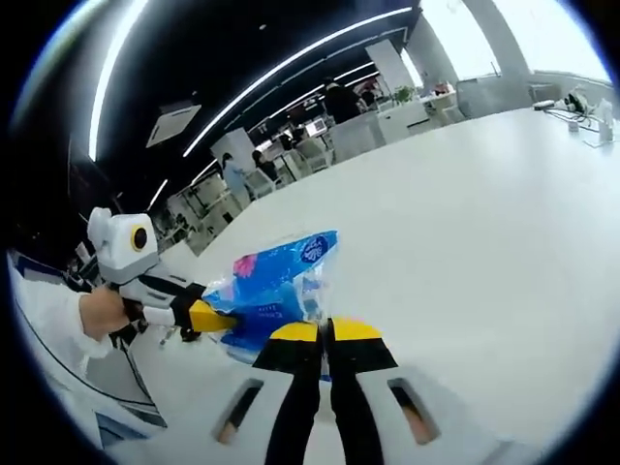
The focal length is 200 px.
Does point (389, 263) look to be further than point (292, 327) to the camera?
Yes

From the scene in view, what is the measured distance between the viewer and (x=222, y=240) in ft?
3.03

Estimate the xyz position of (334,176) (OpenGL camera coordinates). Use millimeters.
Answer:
(57, 207, -847)

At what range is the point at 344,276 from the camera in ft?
1.05

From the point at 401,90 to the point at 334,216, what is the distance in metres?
3.46

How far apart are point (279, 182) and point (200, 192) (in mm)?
2945

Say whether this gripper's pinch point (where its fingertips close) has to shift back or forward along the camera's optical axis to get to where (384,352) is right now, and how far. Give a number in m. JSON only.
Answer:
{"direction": "back", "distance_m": 0.062}

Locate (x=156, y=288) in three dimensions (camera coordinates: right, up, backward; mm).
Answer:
(-167, -63, -150)

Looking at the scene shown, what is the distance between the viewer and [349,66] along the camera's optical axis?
14.506ft

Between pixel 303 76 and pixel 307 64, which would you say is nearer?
pixel 307 64

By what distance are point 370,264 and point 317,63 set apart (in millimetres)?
5892

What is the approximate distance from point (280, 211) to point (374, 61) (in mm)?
5720

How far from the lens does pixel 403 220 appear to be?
14.25 inches

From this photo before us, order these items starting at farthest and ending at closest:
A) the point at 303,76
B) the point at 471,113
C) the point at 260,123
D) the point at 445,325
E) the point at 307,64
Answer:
the point at 303,76 → the point at 307,64 → the point at 260,123 → the point at 471,113 → the point at 445,325

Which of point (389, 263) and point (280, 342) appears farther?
point (389, 263)

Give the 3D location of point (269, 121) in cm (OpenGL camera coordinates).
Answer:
(-95.6, 194.0, -337.3)

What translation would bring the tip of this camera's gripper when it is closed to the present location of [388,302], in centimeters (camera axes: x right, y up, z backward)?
(7.4, -4.1, -10.7)

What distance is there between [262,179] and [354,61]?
4.45 meters

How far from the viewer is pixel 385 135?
4.611 ft

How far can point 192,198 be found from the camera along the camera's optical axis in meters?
4.69

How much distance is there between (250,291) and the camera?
15.4 cm

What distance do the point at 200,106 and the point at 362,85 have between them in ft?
14.04

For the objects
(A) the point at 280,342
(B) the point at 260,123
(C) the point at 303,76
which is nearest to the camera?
(A) the point at 280,342

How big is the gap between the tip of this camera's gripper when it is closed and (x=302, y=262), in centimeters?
4.2

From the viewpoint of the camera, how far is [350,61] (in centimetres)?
432.0

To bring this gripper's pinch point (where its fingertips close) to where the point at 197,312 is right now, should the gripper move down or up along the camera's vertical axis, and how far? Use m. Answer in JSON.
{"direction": "down", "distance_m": 0.021}

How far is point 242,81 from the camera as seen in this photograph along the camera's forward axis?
3067 mm
